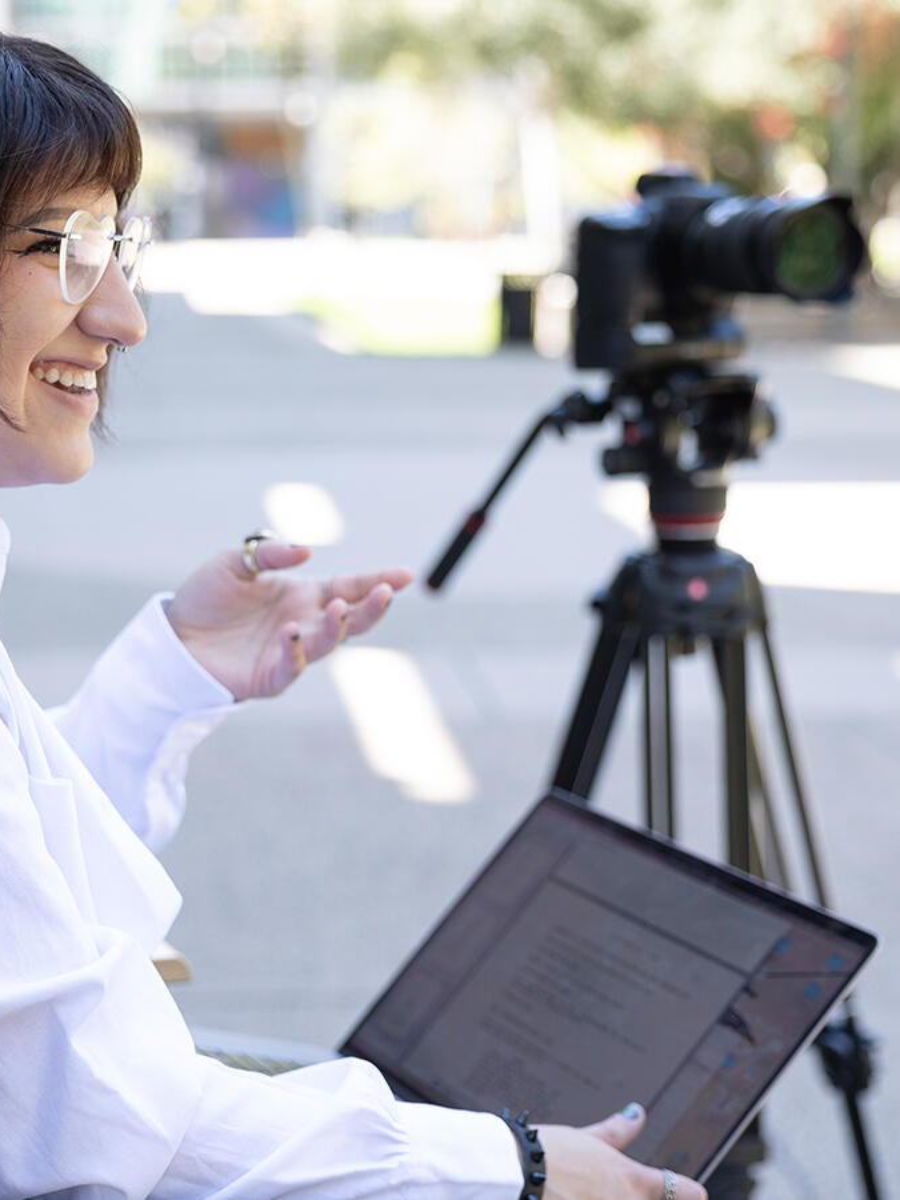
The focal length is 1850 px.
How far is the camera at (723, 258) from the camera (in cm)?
240.2
